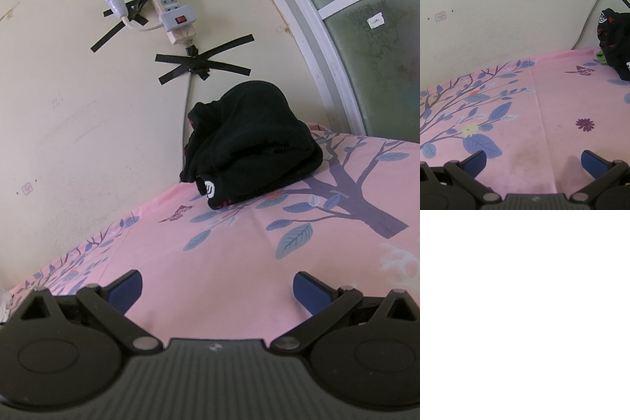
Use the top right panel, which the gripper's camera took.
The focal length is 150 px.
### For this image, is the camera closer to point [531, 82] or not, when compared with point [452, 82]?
Yes.

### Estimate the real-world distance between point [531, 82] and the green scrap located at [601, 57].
From point [531, 82] to the green scrap located at [601, 57] it is 24.1 centimetres.

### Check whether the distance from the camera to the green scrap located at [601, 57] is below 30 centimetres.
No.

